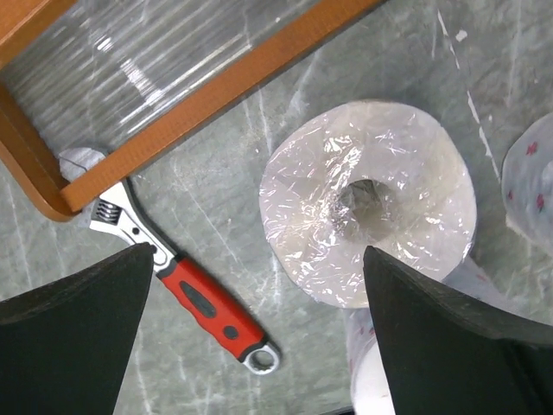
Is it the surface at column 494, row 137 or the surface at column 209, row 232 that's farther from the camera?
the surface at column 209, row 232
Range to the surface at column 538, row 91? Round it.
approx. 0.26 m
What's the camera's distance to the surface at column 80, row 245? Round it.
approx. 0.33 m
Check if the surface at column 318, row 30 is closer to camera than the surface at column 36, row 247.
yes
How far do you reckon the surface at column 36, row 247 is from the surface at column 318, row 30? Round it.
approx. 0.31 m
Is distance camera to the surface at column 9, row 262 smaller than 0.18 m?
no
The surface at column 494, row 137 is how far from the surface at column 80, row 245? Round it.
approx. 0.35 m
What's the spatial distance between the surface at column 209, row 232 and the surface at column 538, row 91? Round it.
approx. 0.27 m
